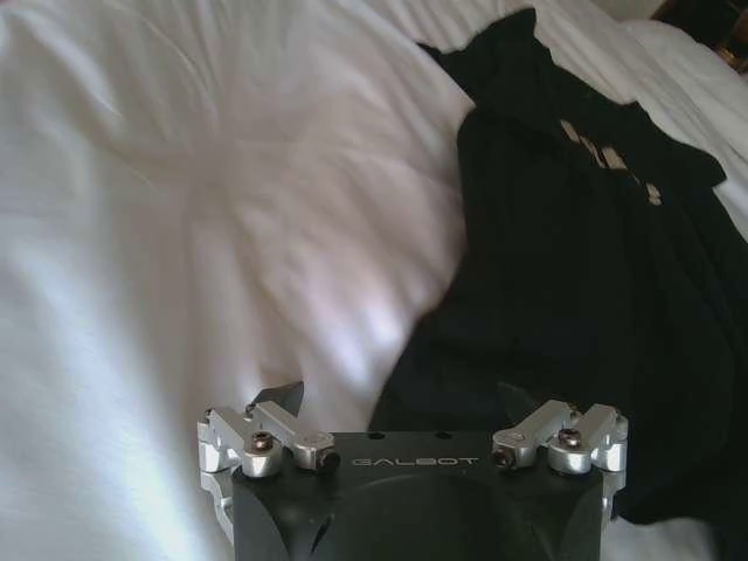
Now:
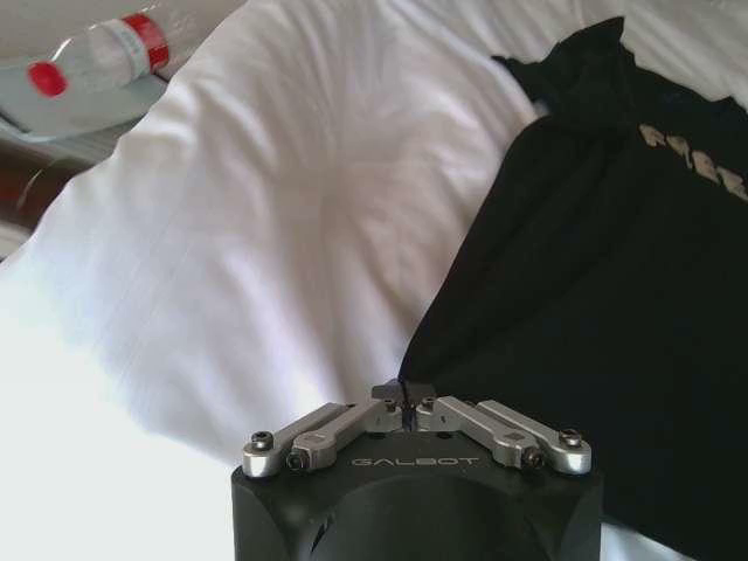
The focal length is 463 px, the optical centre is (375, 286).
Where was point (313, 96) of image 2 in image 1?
[190, 54]
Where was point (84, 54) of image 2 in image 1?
out of view
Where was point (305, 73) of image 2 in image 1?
[182, 25]
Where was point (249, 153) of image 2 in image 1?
[79, 112]
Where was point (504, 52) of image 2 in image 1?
[425, 38]
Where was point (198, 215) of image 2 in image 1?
out of view
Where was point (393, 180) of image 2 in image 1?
[287, 164]
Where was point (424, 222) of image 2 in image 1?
[320, 215]
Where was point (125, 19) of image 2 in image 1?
out of view
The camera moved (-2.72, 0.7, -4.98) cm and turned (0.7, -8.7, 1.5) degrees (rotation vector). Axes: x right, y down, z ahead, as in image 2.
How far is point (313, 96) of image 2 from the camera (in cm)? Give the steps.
Same point in image 1: (190, 54)
Lens distortion: small
Without the rotation = (190, 54) rotated by (-0.7, 8.7, -1.5) degrees = (263, 76)
Disparity in x = 263 - 313 = -50 px
Pixels from centre = 263 - 375 = -112 px
Depth = (focal length × move right - pixels from centre × move ahead) / disparity = (463 × (-2.72) - (-112) × (-4.98)) / (-50) = (-1259.36 - 557.76) / (-50) = -1817.12 / (-50) = 36.3 cm
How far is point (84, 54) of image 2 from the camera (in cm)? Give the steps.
Same point in image 1: out of view, so can't triangulate
Depth by eye ≈ 51.0 cm
